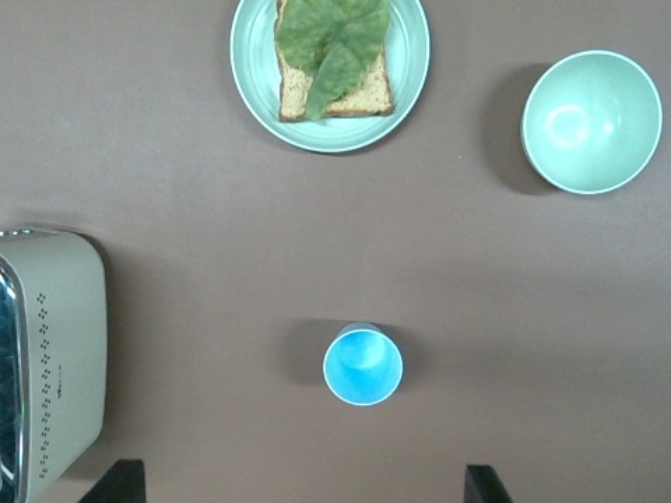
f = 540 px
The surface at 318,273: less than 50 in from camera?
yep
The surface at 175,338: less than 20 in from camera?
nope
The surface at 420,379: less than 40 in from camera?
yep
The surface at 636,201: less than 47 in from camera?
yep
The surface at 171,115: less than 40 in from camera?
yep
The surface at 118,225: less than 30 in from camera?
yep
